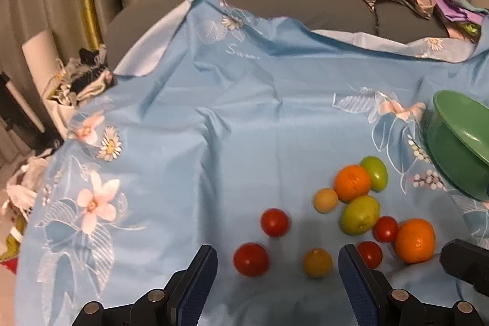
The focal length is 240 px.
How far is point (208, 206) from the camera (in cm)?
23.5
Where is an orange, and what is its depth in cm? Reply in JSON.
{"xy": [415, 242], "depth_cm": 19.0}
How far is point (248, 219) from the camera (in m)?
0.246
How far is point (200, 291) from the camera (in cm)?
8.7
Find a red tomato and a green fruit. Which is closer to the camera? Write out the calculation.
Red tomato: at (252, 262), depth ~ 19.4 cm
Green fruit: at (359, 217), depth ~ 21.8 cm
Compare the depths: 19.4 < 21.8
Closer to the camera: red tomato
